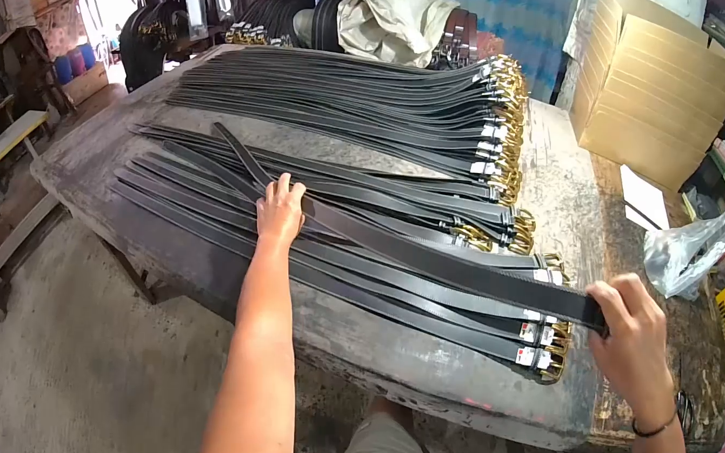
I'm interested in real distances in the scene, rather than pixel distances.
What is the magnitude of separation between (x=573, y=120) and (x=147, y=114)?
5.386ft

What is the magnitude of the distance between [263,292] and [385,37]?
127.6 cm

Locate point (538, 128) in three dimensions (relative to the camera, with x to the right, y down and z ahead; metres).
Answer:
(0.648, -0.344, 1.045)

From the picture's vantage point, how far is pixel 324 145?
0.907 m

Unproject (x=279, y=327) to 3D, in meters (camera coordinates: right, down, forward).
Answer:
(-0.099, 0.125, 0.385)

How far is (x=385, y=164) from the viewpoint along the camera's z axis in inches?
33.84

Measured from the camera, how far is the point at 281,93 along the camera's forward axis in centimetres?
102.6

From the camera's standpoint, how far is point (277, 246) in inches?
19.98

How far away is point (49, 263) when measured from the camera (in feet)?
4.240

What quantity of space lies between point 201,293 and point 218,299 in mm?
41

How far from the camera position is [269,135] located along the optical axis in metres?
0.926

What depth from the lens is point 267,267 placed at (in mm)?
454

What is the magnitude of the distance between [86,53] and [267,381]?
487.8 centimetres

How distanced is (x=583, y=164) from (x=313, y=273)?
0.959m

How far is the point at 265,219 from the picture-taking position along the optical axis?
55.2 centimetres

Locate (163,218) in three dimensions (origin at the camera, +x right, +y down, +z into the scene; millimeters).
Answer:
(-455, -16, 668)

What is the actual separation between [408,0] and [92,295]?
2101mm

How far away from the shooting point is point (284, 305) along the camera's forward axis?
421 millimetres
